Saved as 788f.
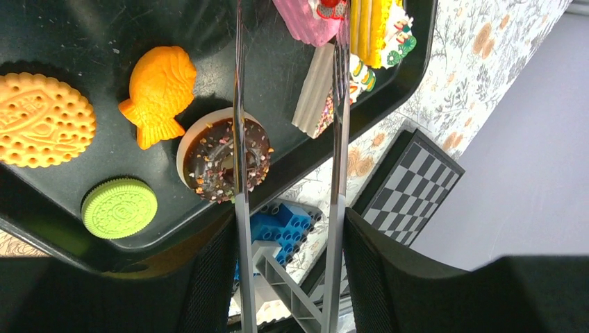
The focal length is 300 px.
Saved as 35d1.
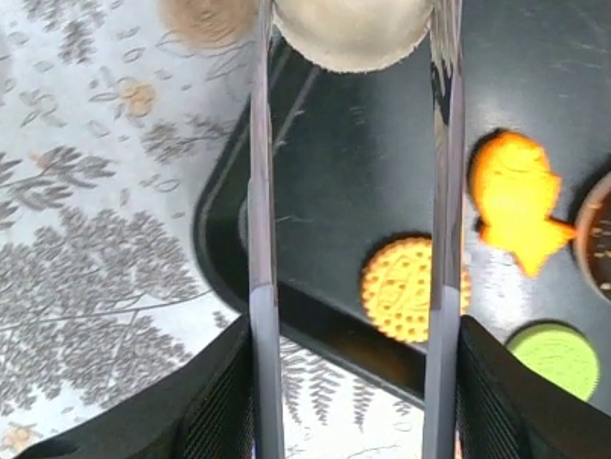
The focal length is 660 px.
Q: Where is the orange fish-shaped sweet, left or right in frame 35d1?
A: Right.
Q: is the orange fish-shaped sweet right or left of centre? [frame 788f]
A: Left.
